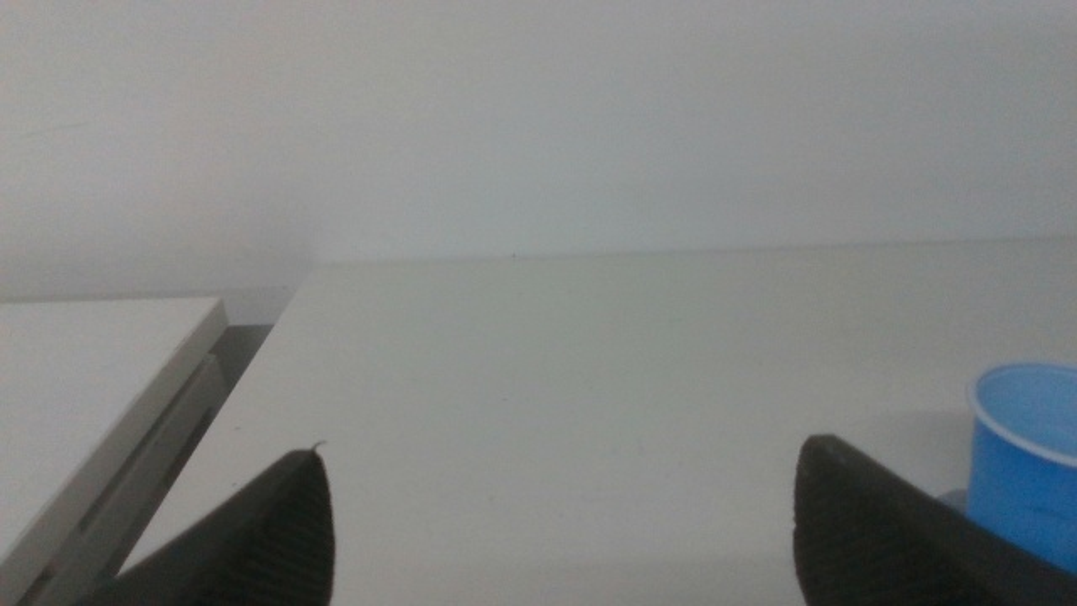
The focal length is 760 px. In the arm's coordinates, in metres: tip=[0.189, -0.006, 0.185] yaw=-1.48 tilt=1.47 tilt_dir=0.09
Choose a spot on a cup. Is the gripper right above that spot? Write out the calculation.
Cup: pixel (1027, 458)
Spot straight below the gripper: below the image
Error right in the image ≈ 0.172 m
Error up in the image ≈ 0.124 m
Image right, in the arm's axes = (cos(yaw), sin(yaw)) = (cos(-1.48), sin(-1.48)) = (0.091, -0.996)
Image up, in the arm's axes = (-sin(yaw), cos(yaw)) = (0.996, 0.091)
Move = error right × image right + error up × image up = 0.172 × (0.091, -0.996) + 0.124 × (0.996, 0.091) = (0.139, -0.160) m
New position = tip + move = (0.189, -0.006) + (0.139, -0.160) = (0.328, -0.166) m
Length of the move = √(0.139² + (-0.160)²) = 0.212 m
Lined up (within 0.02 m)? 0.212 ≥ 0.02, so no
